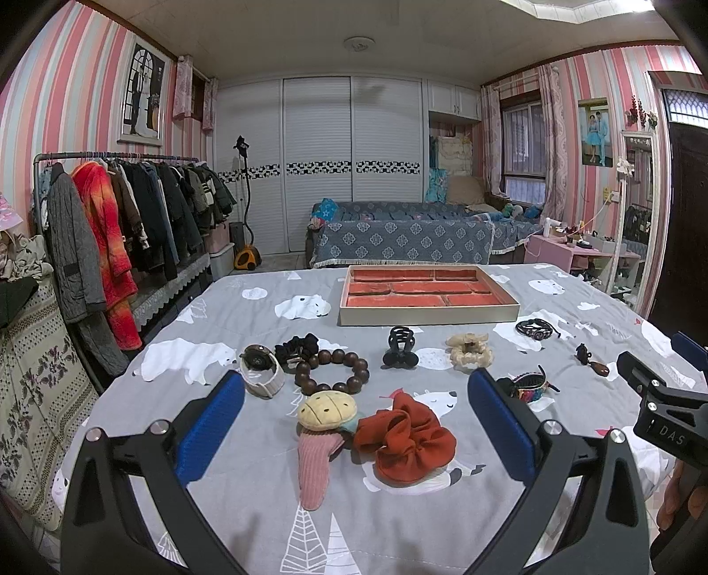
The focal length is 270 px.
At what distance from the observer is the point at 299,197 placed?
3512mm

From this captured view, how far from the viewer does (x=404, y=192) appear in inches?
142.83

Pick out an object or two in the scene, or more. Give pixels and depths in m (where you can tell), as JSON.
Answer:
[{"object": "wooden bead bracelet", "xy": [337, 373]}, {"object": "cream scrunchie", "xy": [468, 351]}, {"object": "orange scrunchie", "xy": [407, 437], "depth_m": 0.201}, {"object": "dark disc", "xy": [261, 369], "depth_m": 0.354}, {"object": "black scrunchie", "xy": [296, 347], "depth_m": 0.384}, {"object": "clothes rack", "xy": [115, 230]}]

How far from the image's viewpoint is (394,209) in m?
3.45

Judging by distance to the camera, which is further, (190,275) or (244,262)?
(244,262)

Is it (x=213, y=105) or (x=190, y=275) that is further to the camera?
(x=213, y=105)

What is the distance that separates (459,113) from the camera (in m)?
3.18

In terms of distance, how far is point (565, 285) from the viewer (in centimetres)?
57.5

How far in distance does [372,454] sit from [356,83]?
403.4 cm

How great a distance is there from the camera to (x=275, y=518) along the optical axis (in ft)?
0.52

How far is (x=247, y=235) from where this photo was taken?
10.880ft

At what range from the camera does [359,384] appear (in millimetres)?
313

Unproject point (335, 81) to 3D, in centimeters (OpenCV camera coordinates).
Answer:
(-25.9, -283.4, 290.6)

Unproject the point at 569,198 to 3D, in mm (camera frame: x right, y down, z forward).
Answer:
(2141, -912, 1965)

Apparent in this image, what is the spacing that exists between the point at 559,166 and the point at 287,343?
2918 mm

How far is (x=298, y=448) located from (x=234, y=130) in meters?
3.96

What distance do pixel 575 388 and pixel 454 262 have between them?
5.661 feet

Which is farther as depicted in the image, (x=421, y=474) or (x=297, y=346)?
(x=297, y=346)
